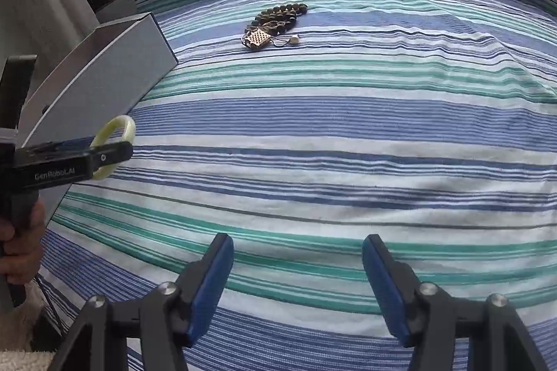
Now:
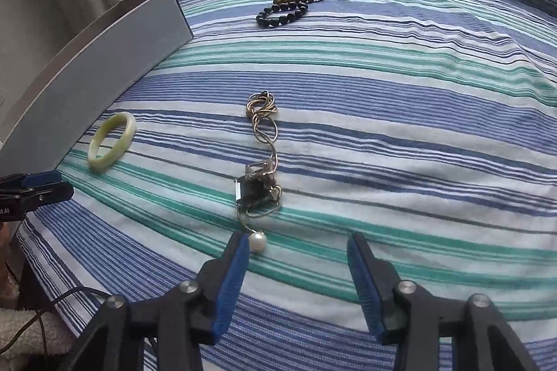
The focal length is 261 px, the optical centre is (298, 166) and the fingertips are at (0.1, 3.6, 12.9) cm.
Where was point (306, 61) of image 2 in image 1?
[302, 82]
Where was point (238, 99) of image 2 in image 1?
[240, 129]
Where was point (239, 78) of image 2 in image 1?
[236, 106]
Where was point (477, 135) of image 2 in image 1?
[475, 143]
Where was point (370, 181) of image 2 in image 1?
[385, 203]
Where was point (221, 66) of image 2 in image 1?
[215, 94]
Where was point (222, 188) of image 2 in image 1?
[240, 224]
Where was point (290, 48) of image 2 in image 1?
[283, 69]
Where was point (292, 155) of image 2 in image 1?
[307, 184]
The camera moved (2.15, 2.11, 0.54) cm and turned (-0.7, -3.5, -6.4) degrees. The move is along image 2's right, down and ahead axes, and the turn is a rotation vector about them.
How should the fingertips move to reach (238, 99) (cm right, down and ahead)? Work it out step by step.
Match in image 1: (240, 129)
Lens distortion: small
With the camera's turn undone = (240, 129) rotated by (0.7, 3.5, 6.4) degrees = (261, 121)
Shift in x = 261 − 238 = 23 px
Pixels from centre = 261 − 298 = -37 px
Depth = (focal length × move right − pixels from centre × move ahead) / shift = (261 × 2.15 − (-37) × 0.54) / 23 = (561.15 − (-19.98)) / 23 = 581.13 / 23 = 25.3 cm
Right of the camera ≈ -6.1 cm
Down from the camera ≈ -6.7 cm
Offset = (right, down, depth) − fingertips = (-6.1, -6.7, 25.3) − (0.1, 3.6, 12.9) = (-6.2, -10.3, 12.4) cm
If I closed now, would that point be between the fingertips? no
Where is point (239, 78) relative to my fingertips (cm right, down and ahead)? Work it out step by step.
Match in image 1: (236, 106)
Lens distortion: small
With the camera's turn undone = (236, 106) rotated by (0.7, 3.5, 6.4) degrees = (260, 98)
Shift in x = 260 − 239 = 21 px
Pixels from centre = 260 − 298 = -38 px
Depth = (focal length × move right − pixels from centre × move ahead) / shift = (261 × 2.15 − (-38) × 0.54) / 21 = (561.15 − (-20.52)) / 21 = 581.67 / 21 = 27.7 cm
Right of the camera ≈ -6.7 cm
Down from the camera ≈ -9.9 cm
Offset = (right, down, depth) − fingertips = (-6.7, -9.9, 27.7) − (0.1, 3.6, 12.9) = (-6.8, -13.5, 14.8) cm
If I closed now, would that point be between the fingertips? no
